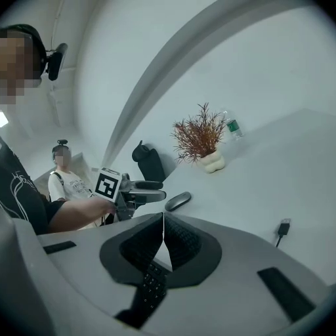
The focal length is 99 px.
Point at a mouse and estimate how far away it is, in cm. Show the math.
Location: (178, 201)
Opposite edges: (164, 209), (190, 193)
Size in the image = √((190 − 164)² + (209 − 193)²) = 31 px
Actual size ≈ 11.1 cm
Distance = focal length × actual size ÷ size in the image = 99 × 11.1 ÷ 31 = 35.4 cm
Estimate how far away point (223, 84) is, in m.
0.45
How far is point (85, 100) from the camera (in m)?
1.20
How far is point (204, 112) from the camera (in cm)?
32.8
